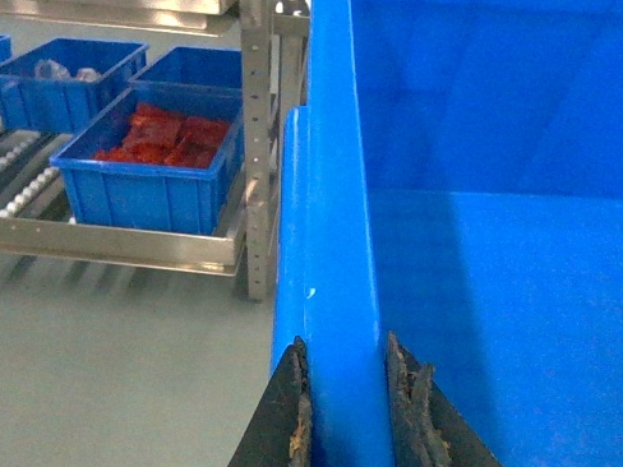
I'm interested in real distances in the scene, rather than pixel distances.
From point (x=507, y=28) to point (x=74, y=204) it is 100.5 centimetres.
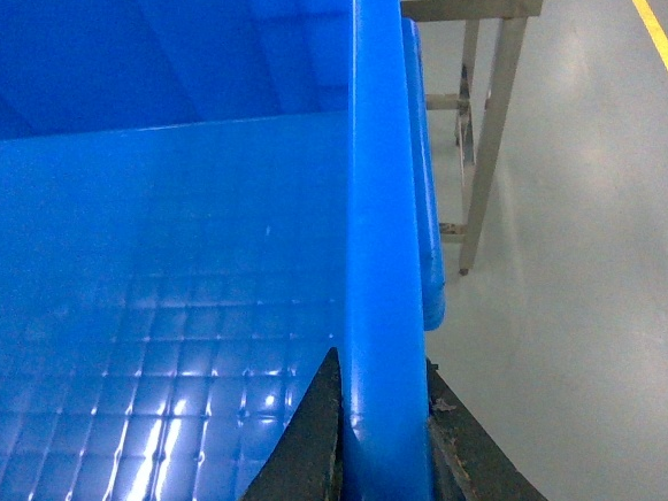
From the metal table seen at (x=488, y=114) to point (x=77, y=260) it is 80.2 centimetres.
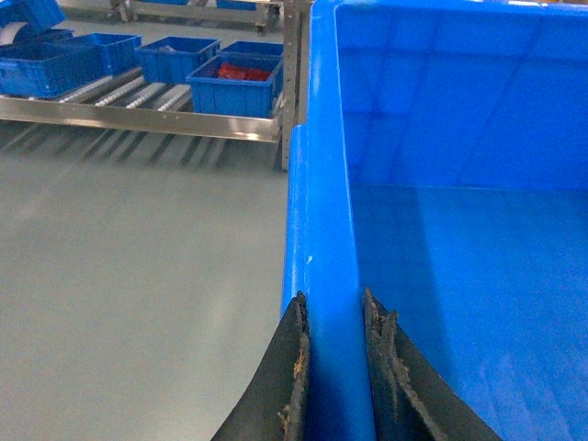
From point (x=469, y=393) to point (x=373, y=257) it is 11.4 centimetres.
